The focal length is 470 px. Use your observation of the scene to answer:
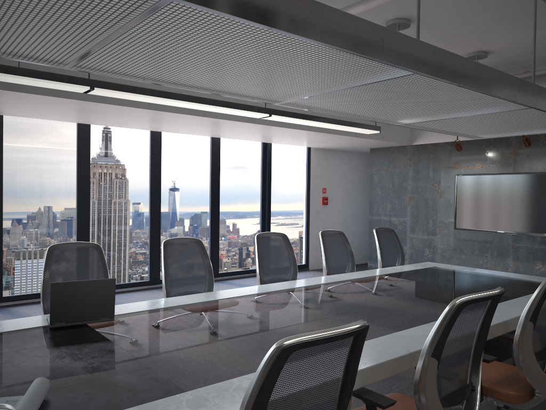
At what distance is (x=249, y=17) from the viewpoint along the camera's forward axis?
6.64 ft

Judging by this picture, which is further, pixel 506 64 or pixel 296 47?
pixel 506 64

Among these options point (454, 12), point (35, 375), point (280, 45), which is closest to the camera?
point (35, 375)

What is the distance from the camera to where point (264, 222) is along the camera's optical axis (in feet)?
30.2

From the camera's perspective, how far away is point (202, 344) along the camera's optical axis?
8.34ft

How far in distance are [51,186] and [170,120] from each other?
2.00m

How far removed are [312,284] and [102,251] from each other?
5.98 feet

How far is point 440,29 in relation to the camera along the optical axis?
505 centimetres

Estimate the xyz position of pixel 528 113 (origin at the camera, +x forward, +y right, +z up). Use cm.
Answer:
(425, 230, 82)

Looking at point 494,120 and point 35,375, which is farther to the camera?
point 494,120

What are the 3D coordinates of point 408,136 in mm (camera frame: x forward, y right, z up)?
(8855, 2531, 1273)

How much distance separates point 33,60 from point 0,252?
454 centimetres

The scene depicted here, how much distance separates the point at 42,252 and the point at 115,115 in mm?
2306

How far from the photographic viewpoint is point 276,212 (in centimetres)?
933

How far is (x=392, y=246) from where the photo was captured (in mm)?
5916

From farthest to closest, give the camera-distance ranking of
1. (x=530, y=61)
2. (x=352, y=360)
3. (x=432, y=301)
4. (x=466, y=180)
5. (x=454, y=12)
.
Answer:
1. (x=466, y=180)
2. (x=530, y=61)
3. (x=454, y=12)
4. (x=432, y=301)
5. (x=352, y=360)

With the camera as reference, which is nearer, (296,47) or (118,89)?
(296,47)

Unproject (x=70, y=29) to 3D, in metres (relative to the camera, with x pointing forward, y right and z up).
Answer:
(2.21, -0.95, 0.82)

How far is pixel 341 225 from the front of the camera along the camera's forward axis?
413 inches

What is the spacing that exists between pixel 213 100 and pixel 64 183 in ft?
10.5

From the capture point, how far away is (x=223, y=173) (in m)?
8.60

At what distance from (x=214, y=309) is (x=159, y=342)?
769 mm

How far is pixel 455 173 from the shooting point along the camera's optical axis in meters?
8.26
